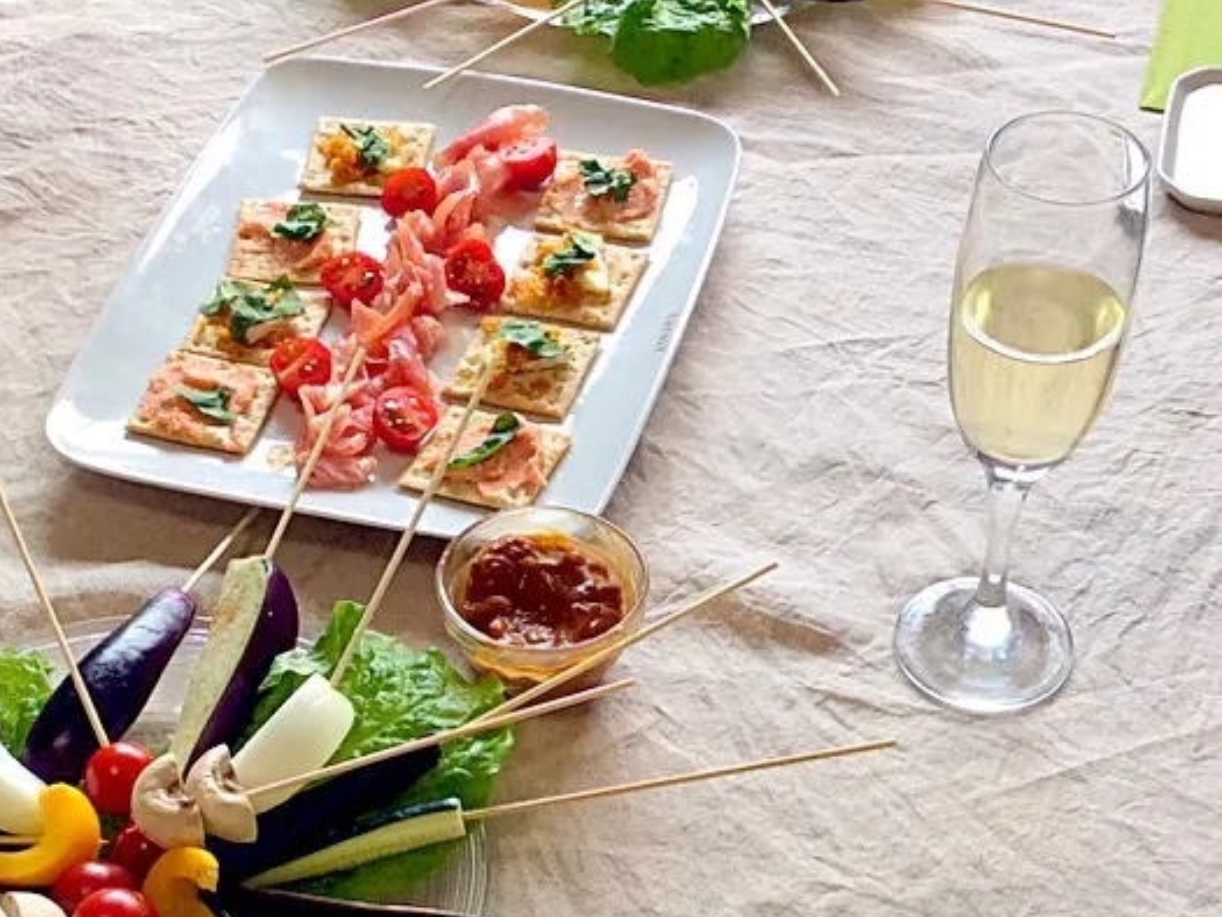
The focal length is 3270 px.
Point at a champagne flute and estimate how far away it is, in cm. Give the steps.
Location: (1027, 382)
Edges: (971, 708), (1074, 112)
Size in pixels = √((1074 - 971)² + (708 - 112)²) = 605 px
Real size ≈ 17.5 cm
Depth = focal length · real size / size in pixels = 3270 · 17.5 / 605 = 94.6 cm
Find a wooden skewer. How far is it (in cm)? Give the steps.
Location: (676, 778)
Edges: (466, 815), (894, 745)
Size in pixels = √((894 - 466)² + (815 - 745)²) = 434 px
Real size ≈ 12.4 cm
Depth = focal length · real size / size in pixels = 3270 · 12.4 / 434 = 93.4 cm
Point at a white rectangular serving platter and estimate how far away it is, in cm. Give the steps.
Location: (275, 171)
Edges: (66, 375), (732, 194)
Size in pixels = √((732 - 66)² + (375 - 194)²) = 690 px
Real size ≈ 24.6 cm
Depth = focal length · real size / size in pixels = 3270 · 24.6 / 690 = 116.6 cm
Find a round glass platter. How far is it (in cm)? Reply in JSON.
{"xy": [154, 734], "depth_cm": 99.8}
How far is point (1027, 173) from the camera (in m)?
0.953
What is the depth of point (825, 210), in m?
1.191
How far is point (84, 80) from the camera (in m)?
1.283
